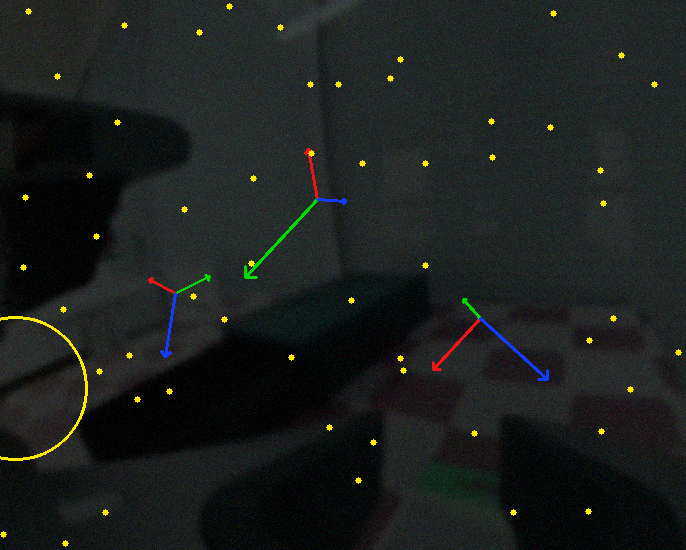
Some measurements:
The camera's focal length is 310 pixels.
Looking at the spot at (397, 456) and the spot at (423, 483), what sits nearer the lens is the spot at (423, 483).
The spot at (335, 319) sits 12.3 inches from the camera.
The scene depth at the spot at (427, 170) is 19.0 inches.
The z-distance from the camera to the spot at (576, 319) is 12.3 inches.
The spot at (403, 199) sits 20.6 inches from the camera.
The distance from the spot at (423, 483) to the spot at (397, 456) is 1.3 inches.
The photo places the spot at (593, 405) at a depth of 6.9 inches.
